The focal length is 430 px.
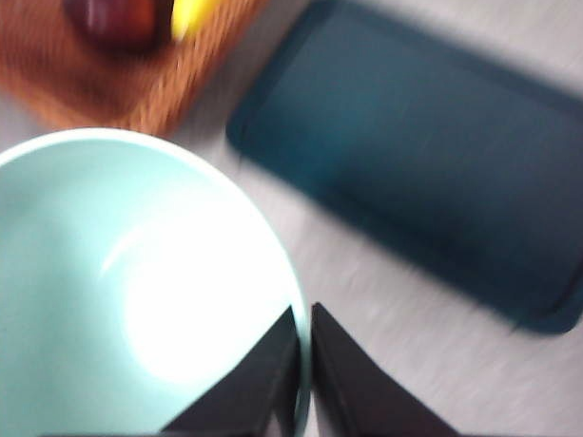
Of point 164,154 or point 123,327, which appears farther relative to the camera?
point 123,327

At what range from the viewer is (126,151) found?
4.76 inches

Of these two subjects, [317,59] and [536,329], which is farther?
[317,59]

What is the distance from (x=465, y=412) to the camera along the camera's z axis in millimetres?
258

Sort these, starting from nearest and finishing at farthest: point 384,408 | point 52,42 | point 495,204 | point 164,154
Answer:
point 384,408 → point 164,154 → point 495,204 → point 52,42

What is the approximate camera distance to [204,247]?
0.524 feet

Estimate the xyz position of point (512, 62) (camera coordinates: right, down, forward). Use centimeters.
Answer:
(15.5, -11.0, 29.7)

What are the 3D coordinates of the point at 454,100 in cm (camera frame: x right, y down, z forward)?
(11.4, -8.3, 29.7)

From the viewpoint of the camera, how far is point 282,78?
0.328 metres

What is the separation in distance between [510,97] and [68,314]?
0.953ft

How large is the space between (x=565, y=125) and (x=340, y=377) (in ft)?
0.907

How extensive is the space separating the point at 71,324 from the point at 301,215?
6.76 inches

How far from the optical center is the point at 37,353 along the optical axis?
0.513 ft

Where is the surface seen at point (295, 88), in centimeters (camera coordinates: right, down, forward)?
(0.3, -9.8, 32.4)

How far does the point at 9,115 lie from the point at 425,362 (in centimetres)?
38.5

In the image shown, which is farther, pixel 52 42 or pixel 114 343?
pixel 52 42

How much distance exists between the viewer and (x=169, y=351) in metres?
0.165

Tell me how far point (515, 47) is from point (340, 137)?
0.139 m

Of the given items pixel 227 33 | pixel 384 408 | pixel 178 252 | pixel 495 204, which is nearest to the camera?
pixel 384 408

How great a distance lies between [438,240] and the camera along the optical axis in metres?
0.279

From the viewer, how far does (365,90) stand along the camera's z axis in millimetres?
312

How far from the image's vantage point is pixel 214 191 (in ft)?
0.445

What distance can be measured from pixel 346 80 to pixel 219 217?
0.678ft
